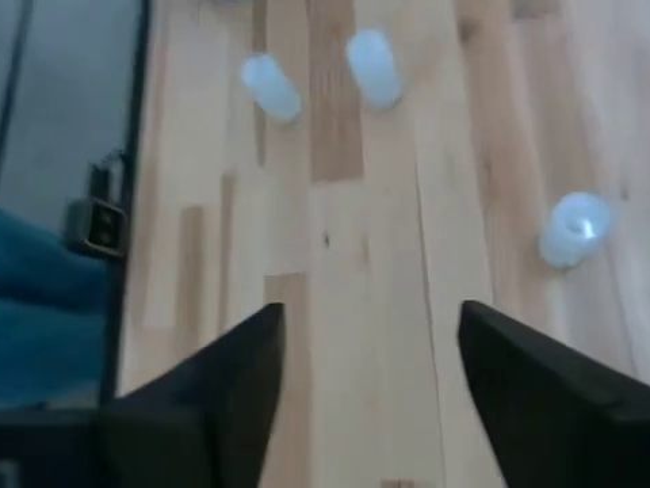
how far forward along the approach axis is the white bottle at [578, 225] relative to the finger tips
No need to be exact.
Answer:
14 centimetres
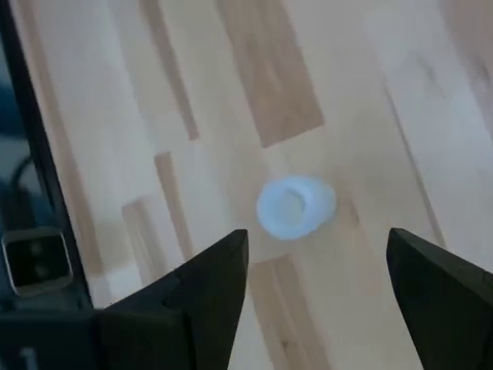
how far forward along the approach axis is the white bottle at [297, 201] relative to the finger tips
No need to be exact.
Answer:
5 centimetres
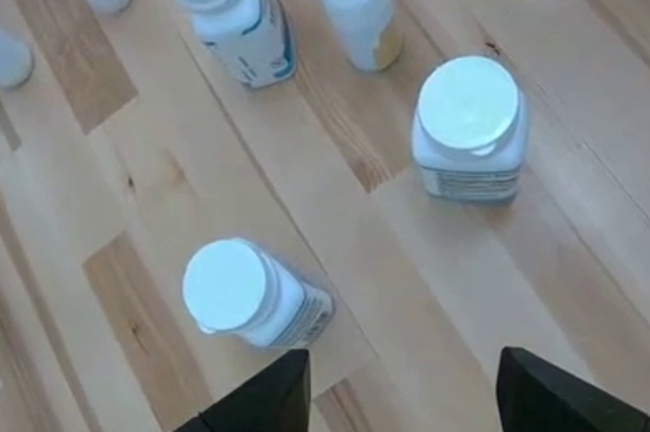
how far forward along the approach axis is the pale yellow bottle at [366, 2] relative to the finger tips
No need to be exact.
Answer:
19 centimetres
